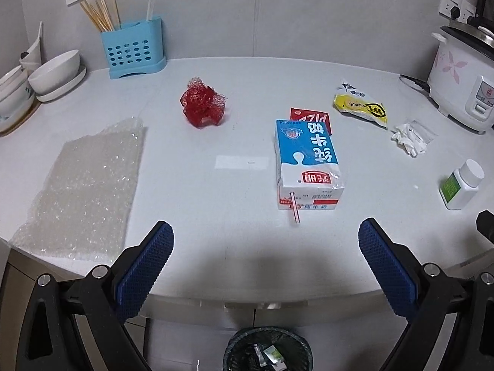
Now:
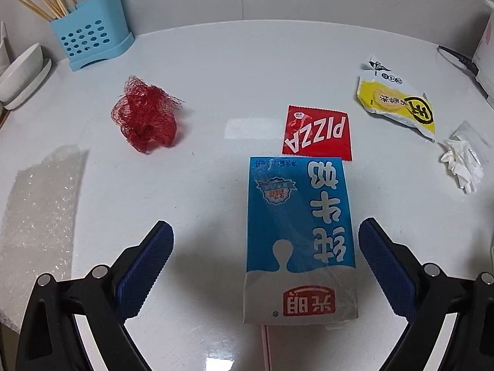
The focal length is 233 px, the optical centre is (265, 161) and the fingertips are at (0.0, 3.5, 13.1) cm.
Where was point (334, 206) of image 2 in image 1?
[323, 139]
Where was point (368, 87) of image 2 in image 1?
[341, 98]
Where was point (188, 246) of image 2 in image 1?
[237, 166]
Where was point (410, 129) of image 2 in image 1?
[370, 122]
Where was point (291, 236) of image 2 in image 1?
[302, 151]
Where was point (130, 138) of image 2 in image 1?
[190, 117]
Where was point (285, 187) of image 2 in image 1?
[296, 131]
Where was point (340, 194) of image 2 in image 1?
[325, 135]
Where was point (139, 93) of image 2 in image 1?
[200, 88]
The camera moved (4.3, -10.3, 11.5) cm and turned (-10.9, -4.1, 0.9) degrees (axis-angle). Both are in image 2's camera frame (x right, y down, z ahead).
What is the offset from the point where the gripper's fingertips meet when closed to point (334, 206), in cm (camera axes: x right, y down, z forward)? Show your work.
Same point in image 1: (323, 139)
Lens distortion: small
Without the rotation = (323, 139) rotated by (10.9, 4.1, -0.9) degrees = (343, 91)
Shift in y = 91 - 206 = -115 px
Pixels from centre = 91 - 161 = -70 px
Depth = (focal length * move down - pixels from centre * move ahead) / shift = (233 * (-10.3) - (-70) * 11.5) / (-115) = (-2399.9 - (-805)) / (-115) = -1594.9 / (-115) = 13.9 cm
Right of the camera ≈ 4.3 cm
Down from the camera ≈ 2.8 cm
From the fingertips = (right, down, depth) - fingertips = (4.3, 2.8, 13.9) - (0.0, 3.5, 13.1) = (4.3, -0.7, 0.8) cm
Between the fingers? maybe
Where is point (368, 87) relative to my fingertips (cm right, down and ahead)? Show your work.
Same point in image 1: (341, 98)
Lens distortion: noticeable, but triangulation still works here
Without the rotation = (341, 98) rotated by (10.9, 4.1, -0.9) degrees = (365, 43)
Shift in y = 43 - 87 = -44 px
Pixels from centre = 43 - 161 = -118 px
Depth = (focal length * move down - pixels from centre * move ahead) / shift = (233 * (-10.3) - (-118) * 11.5) / (-44) = (-2399.9 - (-1357)) / (-44) = -1042.9 / (-44) = 23.7 cm
Right of the camera ≈ 11.7 cm
Down from the camera ≈ -8.3 cm
From the fingertips = (right, down, depth) - fingertips = (11.7, -8.3, 23.7) - (0.0, 3.5, 13.1) = (11.7, -11.8, 10.6) cm
Between the fingers? no
